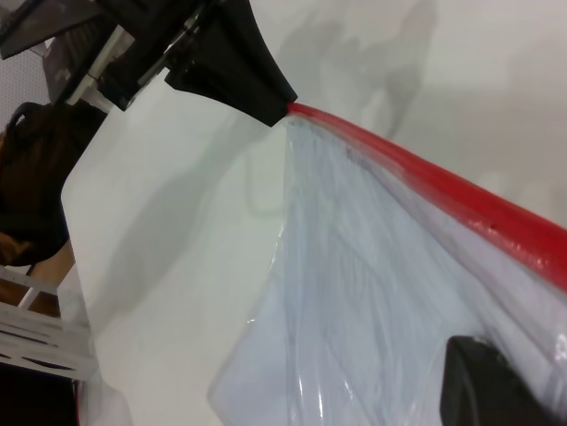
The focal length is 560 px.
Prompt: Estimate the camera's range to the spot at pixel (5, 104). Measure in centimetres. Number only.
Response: 156.8

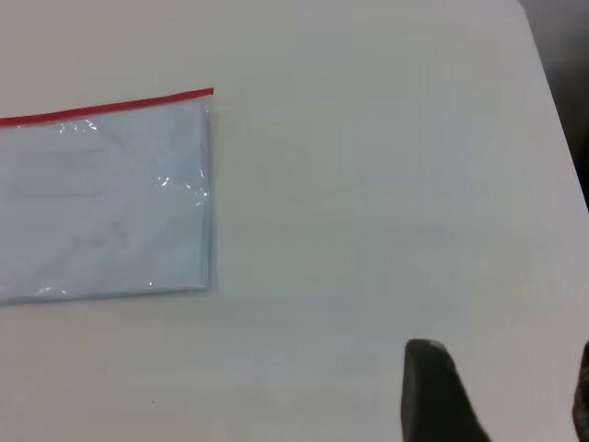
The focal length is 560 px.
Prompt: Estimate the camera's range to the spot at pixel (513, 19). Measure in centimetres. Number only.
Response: 68.6

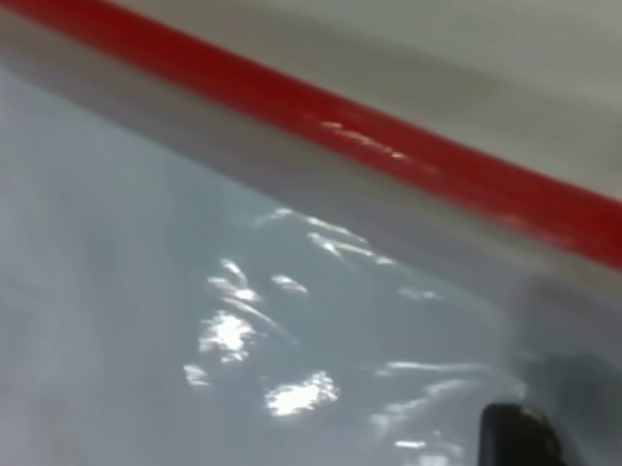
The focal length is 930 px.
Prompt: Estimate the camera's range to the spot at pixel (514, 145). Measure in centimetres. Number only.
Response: 16.6

